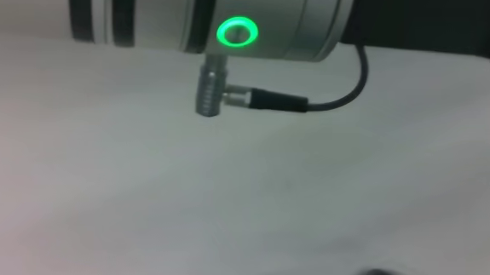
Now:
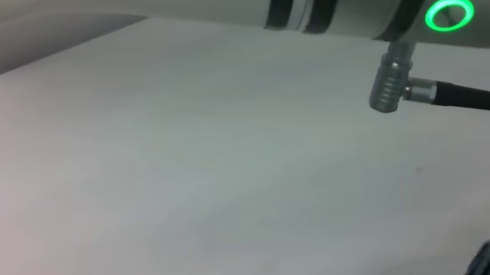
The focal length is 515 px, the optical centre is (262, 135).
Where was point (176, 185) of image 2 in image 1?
[48, 195]
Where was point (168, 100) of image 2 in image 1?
[46, 100]
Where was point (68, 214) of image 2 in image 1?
out of view
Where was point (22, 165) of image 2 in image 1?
out of view
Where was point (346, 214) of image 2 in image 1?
[217, 229]
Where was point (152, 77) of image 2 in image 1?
[32, 74]
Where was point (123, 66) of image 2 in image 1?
[0, 60]
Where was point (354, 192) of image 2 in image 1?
[226, 207]
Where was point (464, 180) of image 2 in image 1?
[327, 197]
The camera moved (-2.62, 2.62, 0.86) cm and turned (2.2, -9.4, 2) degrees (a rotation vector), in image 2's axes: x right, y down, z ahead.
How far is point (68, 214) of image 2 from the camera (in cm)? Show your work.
Same point in image 1: out of view, so can't triangulate
Estimated depth ≈ 40.6 cm
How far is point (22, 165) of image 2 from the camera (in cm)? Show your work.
Same point in image 1: out of view, so can't triangulate
Estimated depth ≈ 46.1 cm
